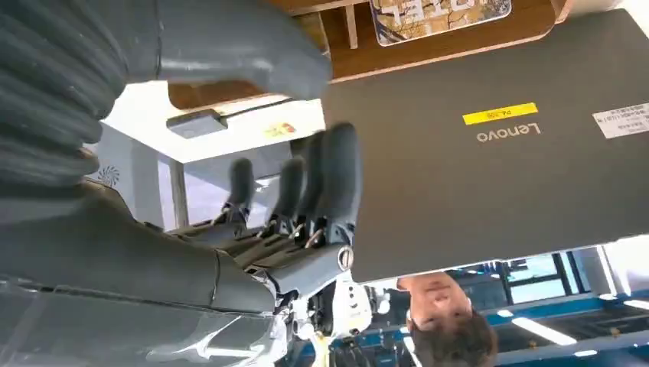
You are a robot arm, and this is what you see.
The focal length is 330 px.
- Tell me which of the spot at (124,111) and the spot at (541,108) is more distant from the lens.
- the spot at (124,111)
- What's the range from the camera to the spot at (505,315)?
- 4843 millimetres
- i need the depth for the spot at (422,76)
- 370 millimetres
- Estimate the distance between the camera and the spot at (524,129).
- 327 millimetres
- The spot at (399,162): less than 500 millimetres from camera? (yes/no)
- yes
